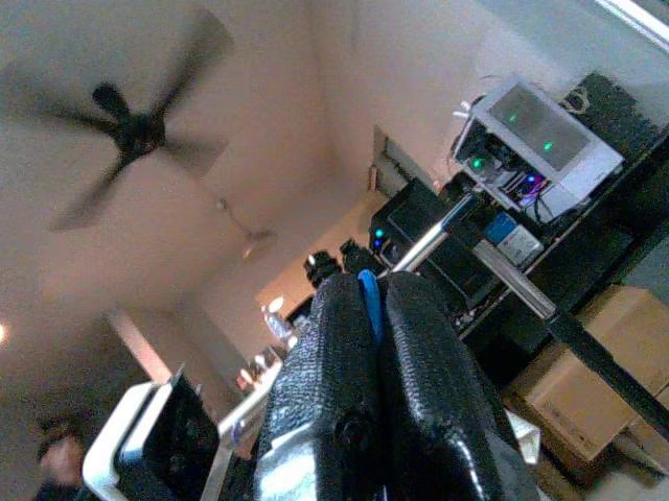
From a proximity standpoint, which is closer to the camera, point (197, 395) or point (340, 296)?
point (340, 296)

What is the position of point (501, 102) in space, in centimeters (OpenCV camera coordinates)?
(50.5, -43.2, 125.8)

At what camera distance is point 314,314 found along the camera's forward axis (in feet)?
0.26

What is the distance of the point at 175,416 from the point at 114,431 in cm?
2.3

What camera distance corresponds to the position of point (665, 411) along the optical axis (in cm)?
45.1

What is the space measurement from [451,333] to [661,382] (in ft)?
4.29

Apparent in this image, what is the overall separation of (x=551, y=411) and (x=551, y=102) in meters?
0.88

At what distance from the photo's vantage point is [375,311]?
0.08 meters

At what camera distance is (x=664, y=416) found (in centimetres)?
44.9

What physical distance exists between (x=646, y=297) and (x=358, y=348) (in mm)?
1325

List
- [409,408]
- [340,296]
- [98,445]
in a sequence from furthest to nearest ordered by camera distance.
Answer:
[98,445] > [340,296] > [409,408]

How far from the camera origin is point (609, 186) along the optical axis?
1.19m

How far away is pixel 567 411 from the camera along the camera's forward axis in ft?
3.63

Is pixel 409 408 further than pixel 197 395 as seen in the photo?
No

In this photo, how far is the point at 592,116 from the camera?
4.072 feet

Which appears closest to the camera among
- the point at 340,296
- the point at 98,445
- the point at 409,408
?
the point at 409,408

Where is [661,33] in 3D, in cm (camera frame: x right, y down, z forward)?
(103.5, -67.2, 132.9)

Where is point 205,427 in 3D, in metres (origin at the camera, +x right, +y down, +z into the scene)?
(-0.060, 0.085, 0.197)

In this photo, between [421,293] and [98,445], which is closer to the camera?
[421,293]

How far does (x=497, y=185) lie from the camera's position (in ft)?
5.09

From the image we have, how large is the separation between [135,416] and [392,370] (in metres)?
0.15

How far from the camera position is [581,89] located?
4.119 feet

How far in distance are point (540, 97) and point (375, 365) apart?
140.4 centimetres
